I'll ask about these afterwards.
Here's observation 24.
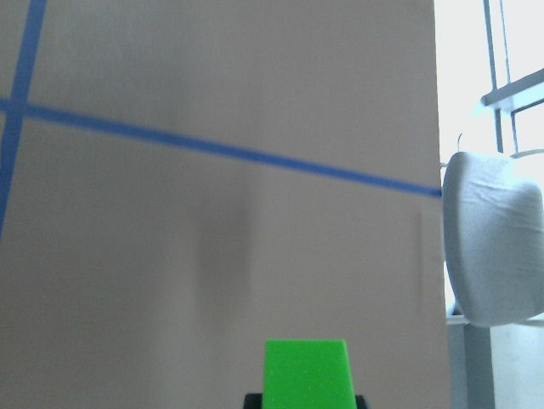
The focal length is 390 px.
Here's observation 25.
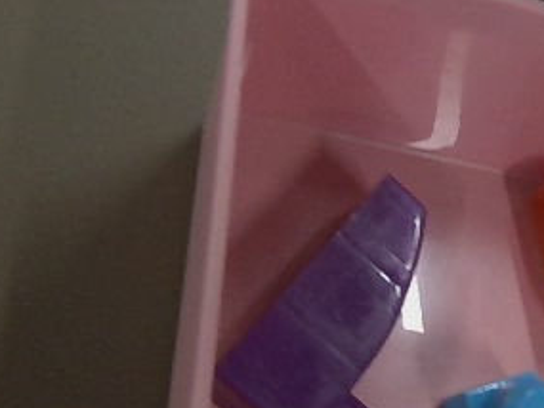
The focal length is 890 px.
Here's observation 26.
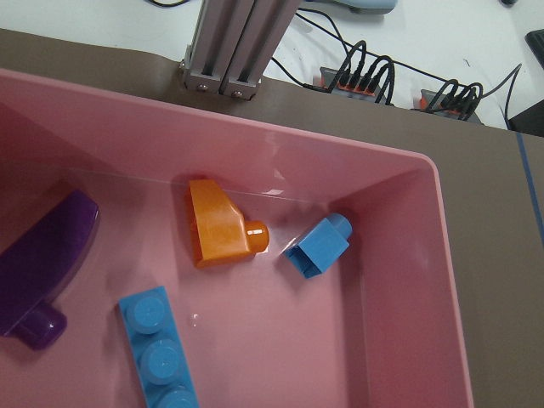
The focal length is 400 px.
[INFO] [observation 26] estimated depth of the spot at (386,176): 12.8 inches
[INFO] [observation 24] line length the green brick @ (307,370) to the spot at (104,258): 8.7 inches
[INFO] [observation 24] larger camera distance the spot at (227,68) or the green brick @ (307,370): the spot at (227,68)
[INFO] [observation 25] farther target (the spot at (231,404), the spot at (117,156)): the spot at (117,156)
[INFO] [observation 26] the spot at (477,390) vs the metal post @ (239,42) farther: the spot at (477,390)
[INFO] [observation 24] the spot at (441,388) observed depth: 17.7 inches
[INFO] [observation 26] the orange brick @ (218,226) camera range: 11.7 inches
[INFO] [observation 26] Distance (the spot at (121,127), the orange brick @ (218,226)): 3.8 inches
